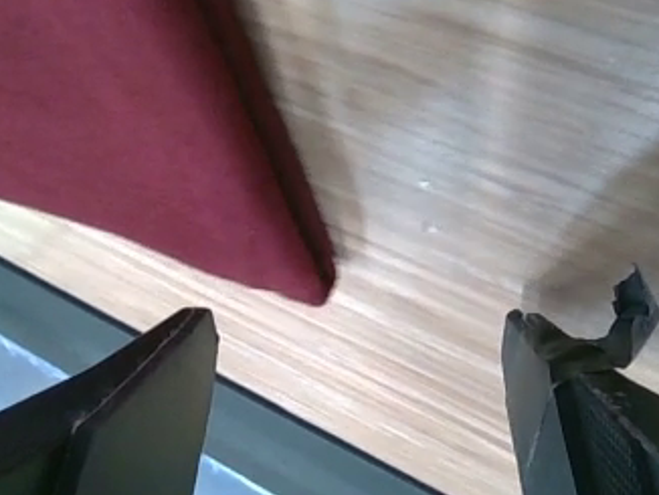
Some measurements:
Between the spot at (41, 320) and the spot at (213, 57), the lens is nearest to the spot at (213, 57).
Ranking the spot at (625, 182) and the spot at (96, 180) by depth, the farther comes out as the spot at (96, 180).
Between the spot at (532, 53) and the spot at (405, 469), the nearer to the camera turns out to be the spot at (532, 53).
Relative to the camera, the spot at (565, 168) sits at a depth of 5 in.
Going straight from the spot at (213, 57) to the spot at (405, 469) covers 7 in.
